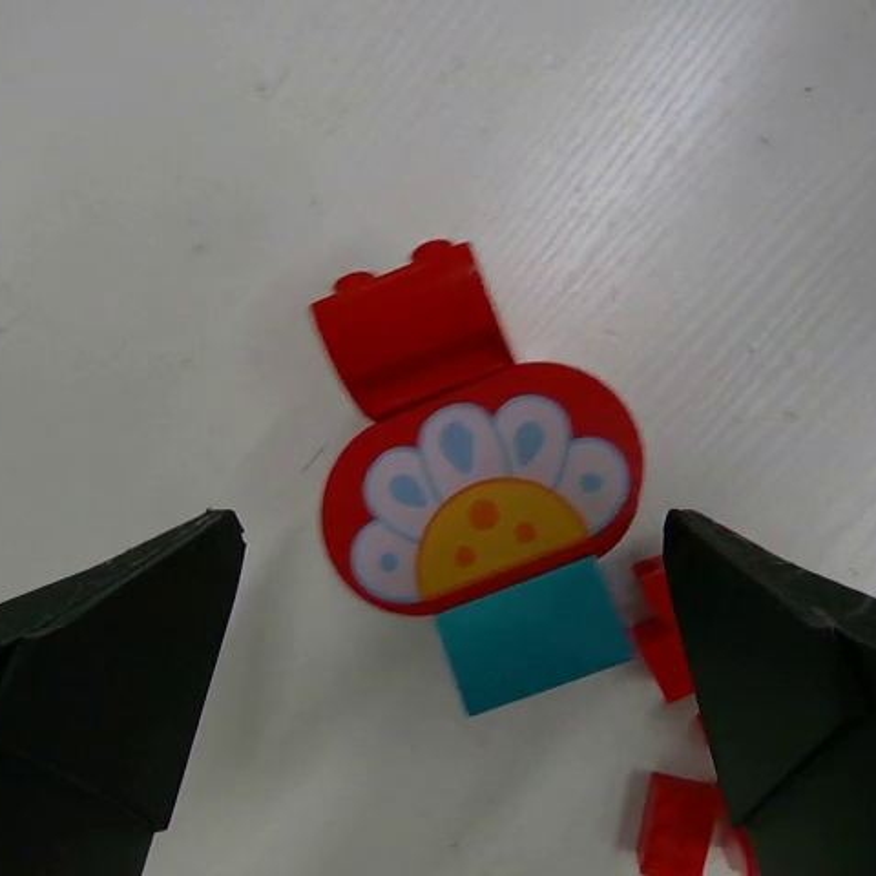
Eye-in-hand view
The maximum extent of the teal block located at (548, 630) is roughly 0.03 m.
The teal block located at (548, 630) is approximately 0.02 m in width.
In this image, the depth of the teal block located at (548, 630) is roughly 0.13 m.
